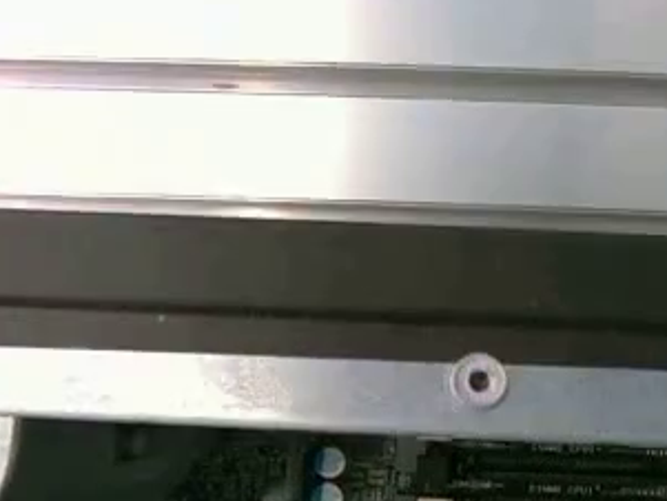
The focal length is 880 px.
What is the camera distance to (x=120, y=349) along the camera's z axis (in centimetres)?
8.1

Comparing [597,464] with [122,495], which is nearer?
[122,495]

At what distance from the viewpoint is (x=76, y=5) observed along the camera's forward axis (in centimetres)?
27.6

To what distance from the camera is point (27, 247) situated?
83mm

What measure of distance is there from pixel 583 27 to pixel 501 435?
0.206 meters

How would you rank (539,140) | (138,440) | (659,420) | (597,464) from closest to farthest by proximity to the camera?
(659,420) < (138,440) < (597,464) < (539,140)

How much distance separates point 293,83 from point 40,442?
0.630 feet

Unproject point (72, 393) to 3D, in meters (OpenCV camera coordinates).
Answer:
(-0.023, 0.013, 0.082)

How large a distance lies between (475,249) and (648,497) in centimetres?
16.2

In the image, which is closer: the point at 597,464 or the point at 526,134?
the point at 597,464

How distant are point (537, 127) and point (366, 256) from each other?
0.190m

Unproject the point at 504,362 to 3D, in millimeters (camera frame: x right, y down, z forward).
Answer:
(15, 10, 76)

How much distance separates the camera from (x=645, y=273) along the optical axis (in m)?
0.074

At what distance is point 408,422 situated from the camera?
7.7 cm

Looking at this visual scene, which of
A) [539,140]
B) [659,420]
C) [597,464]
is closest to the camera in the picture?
[659,420]

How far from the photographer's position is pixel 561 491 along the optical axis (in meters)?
0.213

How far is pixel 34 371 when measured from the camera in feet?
0.270

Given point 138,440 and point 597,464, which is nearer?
point 138,440

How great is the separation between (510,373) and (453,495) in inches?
5.67

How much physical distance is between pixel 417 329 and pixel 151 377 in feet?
0.079

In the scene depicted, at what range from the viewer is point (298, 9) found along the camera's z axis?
26.8cm

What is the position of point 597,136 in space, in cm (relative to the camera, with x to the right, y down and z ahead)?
(7.7, -3.3, 25.4)

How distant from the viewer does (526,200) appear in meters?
0.252
